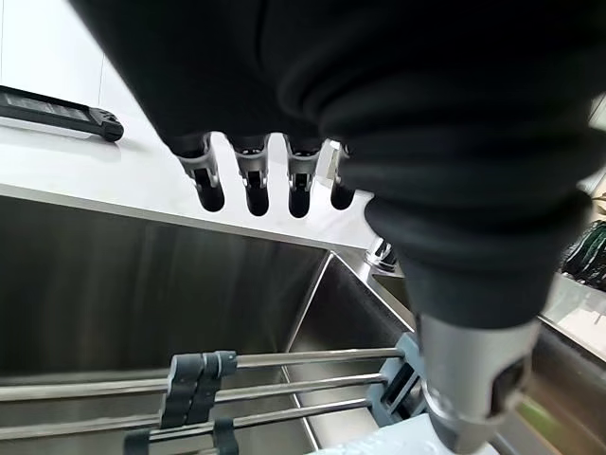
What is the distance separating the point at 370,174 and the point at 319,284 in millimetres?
370

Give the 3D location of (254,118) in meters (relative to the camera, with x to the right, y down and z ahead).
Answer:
(-0.015, -0.036, 0.084)

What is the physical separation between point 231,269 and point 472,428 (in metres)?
0.295

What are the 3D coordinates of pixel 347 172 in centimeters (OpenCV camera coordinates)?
(0.9, -1.6, 6.6)

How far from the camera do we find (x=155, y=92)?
0.073 meters

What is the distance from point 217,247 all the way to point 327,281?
16.0cm

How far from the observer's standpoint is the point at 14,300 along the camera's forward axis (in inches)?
10.45

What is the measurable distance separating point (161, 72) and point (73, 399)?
0.178 m

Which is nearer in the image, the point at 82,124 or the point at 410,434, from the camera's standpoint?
the point at 410,434

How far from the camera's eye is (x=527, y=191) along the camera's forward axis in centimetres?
4.7

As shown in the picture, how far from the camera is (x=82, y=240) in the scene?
271 mm

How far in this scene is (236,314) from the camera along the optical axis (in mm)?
385

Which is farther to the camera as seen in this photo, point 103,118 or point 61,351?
point 103,118

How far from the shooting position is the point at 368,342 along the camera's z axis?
34.3cm

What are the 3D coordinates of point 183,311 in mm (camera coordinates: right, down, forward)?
(-146, 78, 347)

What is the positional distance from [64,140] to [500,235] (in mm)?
453

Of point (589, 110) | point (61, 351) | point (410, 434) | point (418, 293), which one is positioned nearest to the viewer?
point (589, 110)

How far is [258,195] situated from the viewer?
0.177m

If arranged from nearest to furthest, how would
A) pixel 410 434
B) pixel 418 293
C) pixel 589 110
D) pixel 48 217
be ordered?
pixel 589 110
pixel 418 293
pixel 410 434
pixel 48 217

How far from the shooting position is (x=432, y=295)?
0.069 meters

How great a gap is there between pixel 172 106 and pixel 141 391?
0.150m

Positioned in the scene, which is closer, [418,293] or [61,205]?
[418,293]

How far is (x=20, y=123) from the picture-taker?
34.6 cm
